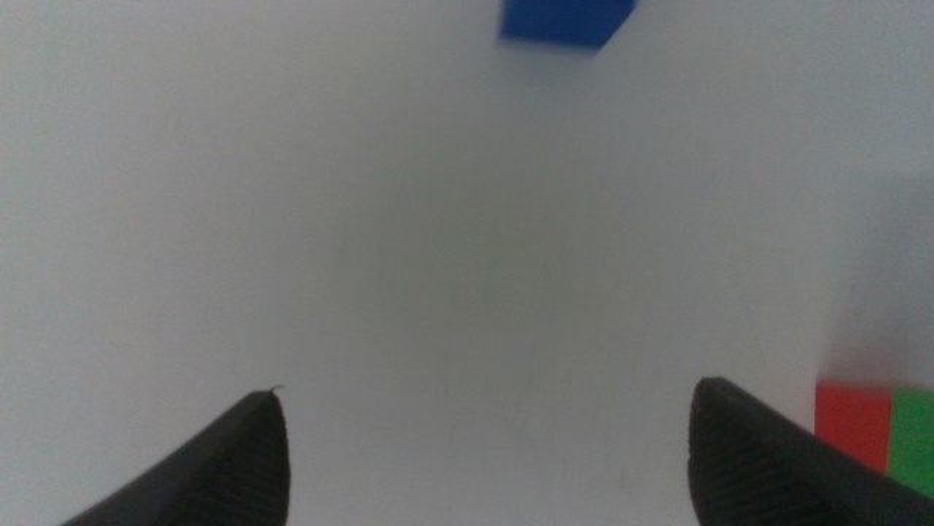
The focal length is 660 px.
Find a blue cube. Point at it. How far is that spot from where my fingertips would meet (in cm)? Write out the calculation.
Where the fingertips would meet: pixel (494, 425), depth ≈ 11.9 cm
Blue cube: pixel (572, 22), depth ≈ 28.3 cm
Ahead = object depth − fingertip depth = 28.3 − 11.9 = 16.4 cm
Right of the fingertips ≈ 3.8 cm
Down from the fingertips ≈ -13.3 cm
Straight-line distance = √(ahead² + right² + down²) = √(16.4² + 3.8² + (-13.3)²) = 21.5 cm
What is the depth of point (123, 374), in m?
0.304
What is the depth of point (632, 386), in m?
0.317
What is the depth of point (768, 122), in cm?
32.4
